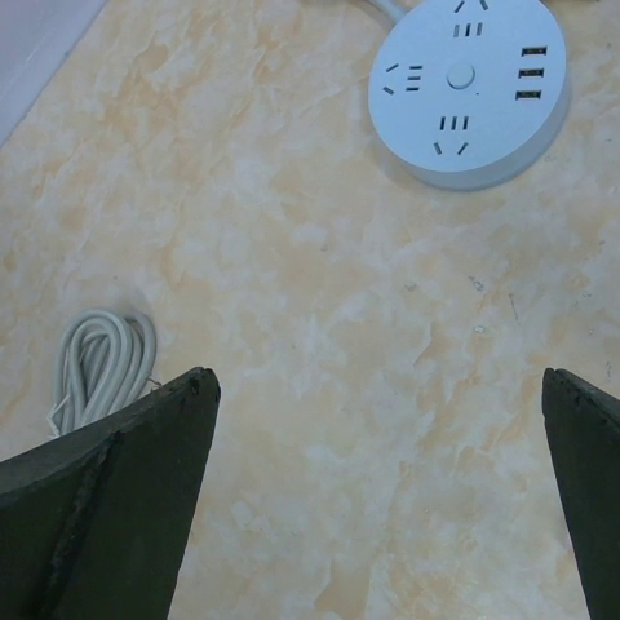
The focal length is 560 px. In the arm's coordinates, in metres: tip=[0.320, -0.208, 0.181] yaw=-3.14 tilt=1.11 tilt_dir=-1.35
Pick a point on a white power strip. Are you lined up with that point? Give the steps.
White power strip: at (470, 89)
Spot straight below the gripper: (502, 401)
Error right in the picture: about -0.002 m
Error up in the picture: about 0.161 m
Picture right, in the arm's axes = (cos(yaw), sin(yaw)) = (cos(-3.14), sin(-3.14)) = (-1.000, -0.002)
Picture up, in the arm's axes = (-sin(yaw), cos(yaw)) = (0.002, -1.000)
Move = error right * picture right + error up * picture up = -0.002 * (-1.000, -0.002) + 0.161 * (0.002, -1.000) = (0.002, -0.161) m
New position = tip + move = (0.320, -0.208) + (0.002, -0.161) = (0.322, -0.369) m
Length of the move = sqrt(0.002^2 + (-0.161)^2) = 0.161 m
Lined up (within 0.02 m)? 0.161 >= 0.02, so no
